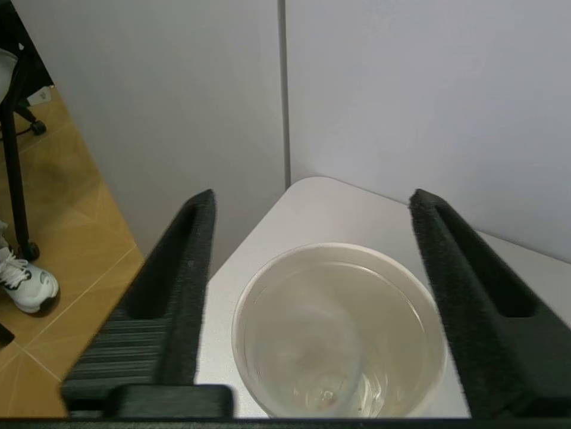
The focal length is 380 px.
Tell me which of the cup at (339, 334) and the spot at (21, 319) sits nearer to the lens.
Answer: cup at (339, 334)
How far does the spot at (383, 314) lie from the point of view of this shot in centimeters?
Answer: 17.1
Going by depth from the camera, is the spot at (542, 99) the nearer one relative to the spot at (389, 207)? True or false?
Answer: True.
Camera-wise, the spot at (264, 280) or the spot at (50, 201), which is closer?
Answer: spot at (264, 280)
i need the depth for the spot at (166, 111)
Answer in centimeters.
Answer: 46.4
